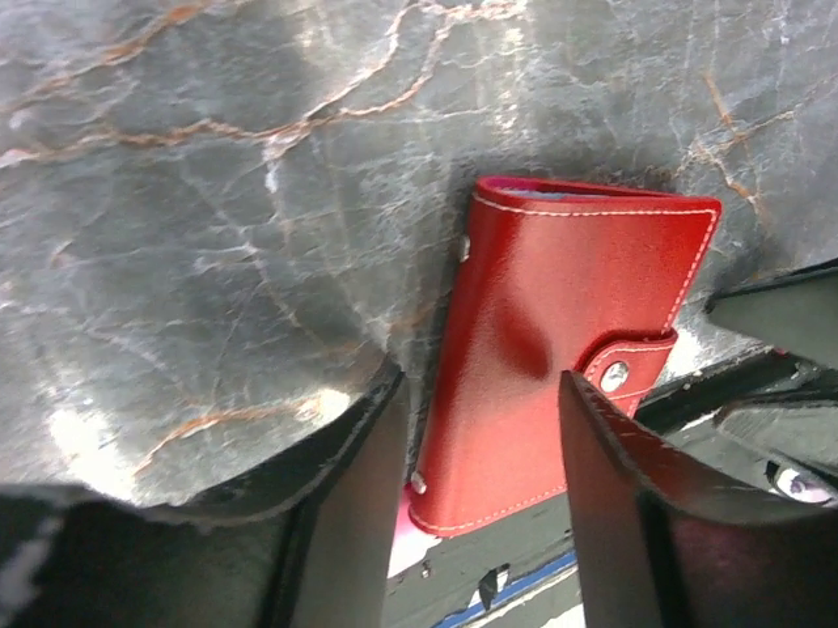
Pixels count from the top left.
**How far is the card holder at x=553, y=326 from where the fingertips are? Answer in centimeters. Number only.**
2.5

